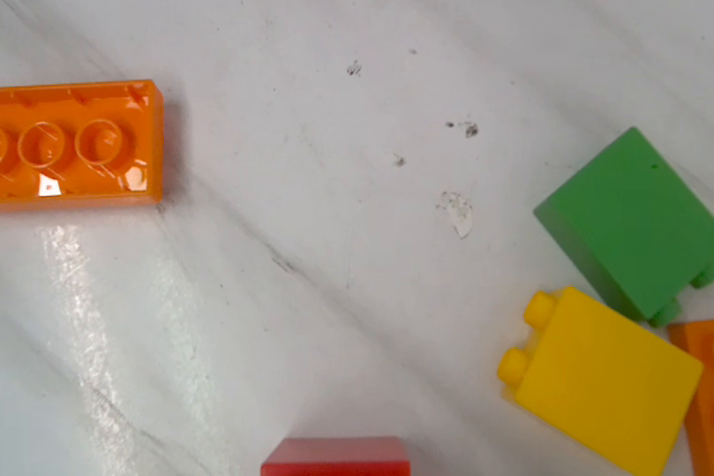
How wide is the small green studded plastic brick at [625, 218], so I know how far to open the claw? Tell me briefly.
Around 34 mm, I'd say.
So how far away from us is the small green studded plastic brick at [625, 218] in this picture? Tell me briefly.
155 mm.
